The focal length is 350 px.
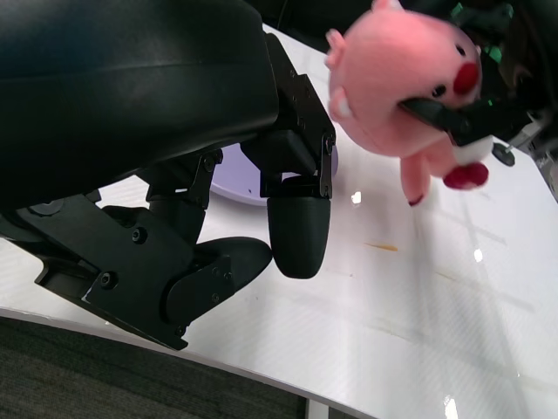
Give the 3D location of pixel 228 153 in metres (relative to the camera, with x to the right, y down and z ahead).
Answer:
(-0.052, -0.054, 0.329)

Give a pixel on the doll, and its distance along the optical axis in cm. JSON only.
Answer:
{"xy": [401, 74], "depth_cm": 22.8}

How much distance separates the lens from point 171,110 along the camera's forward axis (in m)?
0.060

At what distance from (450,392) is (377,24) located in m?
0.288

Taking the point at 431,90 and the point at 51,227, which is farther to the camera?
the point at 431,90

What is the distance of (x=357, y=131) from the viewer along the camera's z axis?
275mm

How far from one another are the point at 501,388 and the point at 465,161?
0.677 feet

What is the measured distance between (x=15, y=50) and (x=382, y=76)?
22.4cm

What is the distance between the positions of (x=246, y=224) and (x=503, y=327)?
0.942 ft

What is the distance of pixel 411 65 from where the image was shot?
22.3cm

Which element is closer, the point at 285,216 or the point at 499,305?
the point at 285,216

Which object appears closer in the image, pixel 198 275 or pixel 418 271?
pixel 198 275

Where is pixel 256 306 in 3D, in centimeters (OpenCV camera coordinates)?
(-2.0, 7.1, 25.1)

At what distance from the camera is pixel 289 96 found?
106mm

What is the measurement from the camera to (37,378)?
2.249 feet

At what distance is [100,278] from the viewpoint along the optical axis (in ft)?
0.242

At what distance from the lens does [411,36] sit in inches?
8.67

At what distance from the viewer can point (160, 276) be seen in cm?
8.8
